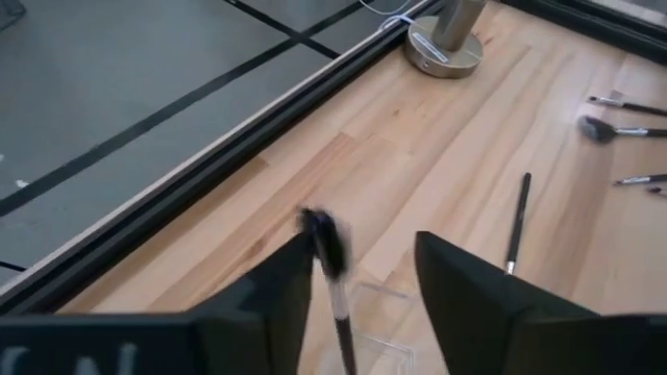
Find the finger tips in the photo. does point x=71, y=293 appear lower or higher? lower
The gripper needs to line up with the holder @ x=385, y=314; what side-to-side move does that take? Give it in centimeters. 2.3 centimeters right
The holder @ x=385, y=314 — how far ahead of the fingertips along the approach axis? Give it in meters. approximately 0.093 meters
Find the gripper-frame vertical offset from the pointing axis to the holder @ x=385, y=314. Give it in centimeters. 10.4 centimeters down
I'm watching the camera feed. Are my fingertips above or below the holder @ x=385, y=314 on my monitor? above
